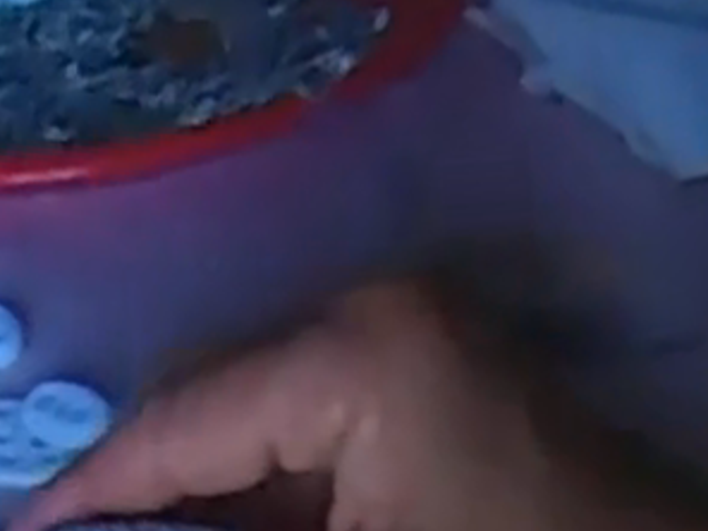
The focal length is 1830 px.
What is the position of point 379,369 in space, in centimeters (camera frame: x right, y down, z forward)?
(0.4, 1.7, 30.1)

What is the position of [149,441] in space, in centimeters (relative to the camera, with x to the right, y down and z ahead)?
(-3.5, 3.0, 31.3)

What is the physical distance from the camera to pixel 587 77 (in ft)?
1.736

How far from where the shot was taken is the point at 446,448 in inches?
11.83

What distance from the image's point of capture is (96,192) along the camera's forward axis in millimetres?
499

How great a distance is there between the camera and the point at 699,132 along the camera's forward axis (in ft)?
1.635

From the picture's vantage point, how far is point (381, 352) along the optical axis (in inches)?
11.89

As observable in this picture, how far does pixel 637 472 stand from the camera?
1.062 feet

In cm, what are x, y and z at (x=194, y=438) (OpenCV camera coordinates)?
(-2.7, 3.0, 31.1)

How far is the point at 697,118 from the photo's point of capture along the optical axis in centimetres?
50.2

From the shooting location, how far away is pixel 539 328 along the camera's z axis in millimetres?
436

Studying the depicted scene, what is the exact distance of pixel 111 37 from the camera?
1.983 ft
